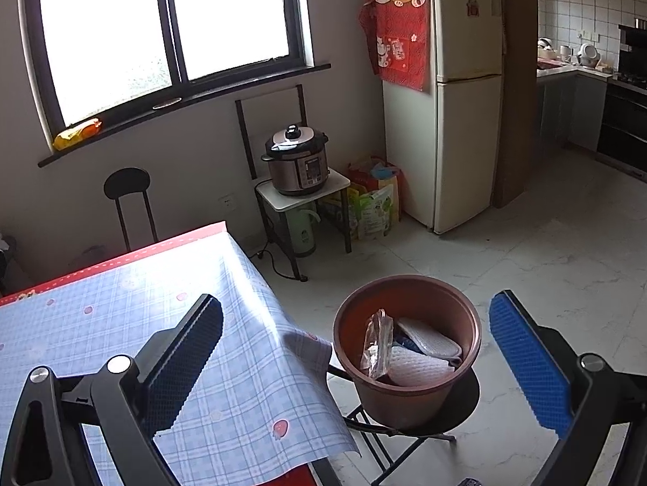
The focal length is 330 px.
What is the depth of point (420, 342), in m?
0.566
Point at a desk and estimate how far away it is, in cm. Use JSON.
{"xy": [103, 326], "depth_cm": 51.1}
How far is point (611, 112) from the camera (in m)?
2.184
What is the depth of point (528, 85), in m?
1.690
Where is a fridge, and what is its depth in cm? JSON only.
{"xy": [445, 100], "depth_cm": 141.6}
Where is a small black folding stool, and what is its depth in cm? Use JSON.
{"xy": [413, 435], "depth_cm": 57.7}
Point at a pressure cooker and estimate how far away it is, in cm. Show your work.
Location: (298, 159)
Edges: (293, 124), (297, 196)
Apparent size = sqrt((297 - 293)^2 + (196 - 124)^2) = 72 px
Actual size ≈ 32.4 cm
Distance from the camera = focal length * actual size / apparent size = 330 * 32.4 / 72 = 148.5 cm
